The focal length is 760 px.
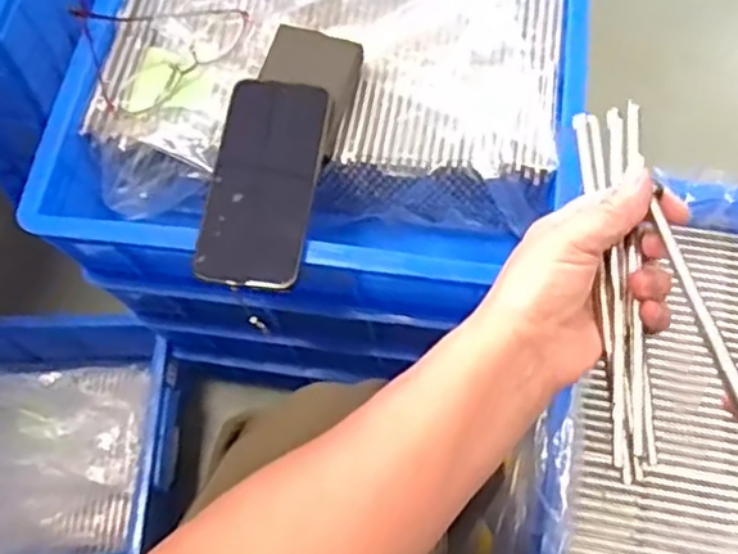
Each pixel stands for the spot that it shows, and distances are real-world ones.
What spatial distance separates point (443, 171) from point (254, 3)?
8.93 inches

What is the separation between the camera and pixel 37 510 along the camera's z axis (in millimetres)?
763

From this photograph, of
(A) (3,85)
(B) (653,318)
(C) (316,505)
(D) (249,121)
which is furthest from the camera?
(A) (3,85)

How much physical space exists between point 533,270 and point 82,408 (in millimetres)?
606

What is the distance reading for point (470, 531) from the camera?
2.759 feet

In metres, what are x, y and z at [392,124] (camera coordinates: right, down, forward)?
(0.019, -0.122, 0.599)

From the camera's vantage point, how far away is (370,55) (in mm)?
613

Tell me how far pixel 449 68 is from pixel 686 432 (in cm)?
34.6

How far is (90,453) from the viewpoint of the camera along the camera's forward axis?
805 mm

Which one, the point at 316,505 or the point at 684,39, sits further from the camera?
the point at 684,39

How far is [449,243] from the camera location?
2.151 ft

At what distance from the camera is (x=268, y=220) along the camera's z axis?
54.1 cm

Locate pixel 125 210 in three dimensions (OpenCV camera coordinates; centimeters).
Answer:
(-19.9, -5.5, 63.1)

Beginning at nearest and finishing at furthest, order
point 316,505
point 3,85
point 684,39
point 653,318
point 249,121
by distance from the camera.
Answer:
point 316,505
point 653,318
point 249,121
point 3,85
point 684,39

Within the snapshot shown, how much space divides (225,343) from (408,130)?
352mm

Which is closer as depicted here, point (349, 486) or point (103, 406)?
point (349, 486)

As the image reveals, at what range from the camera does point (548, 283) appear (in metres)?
0.374

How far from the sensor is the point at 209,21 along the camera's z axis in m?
0.629

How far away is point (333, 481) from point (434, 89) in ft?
1.164

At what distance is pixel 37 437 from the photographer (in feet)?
2.643

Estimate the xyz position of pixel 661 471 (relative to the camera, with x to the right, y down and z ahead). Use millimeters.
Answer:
(152, 101, 390)

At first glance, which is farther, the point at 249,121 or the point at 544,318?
the point at 249,121

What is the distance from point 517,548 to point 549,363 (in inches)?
12.93
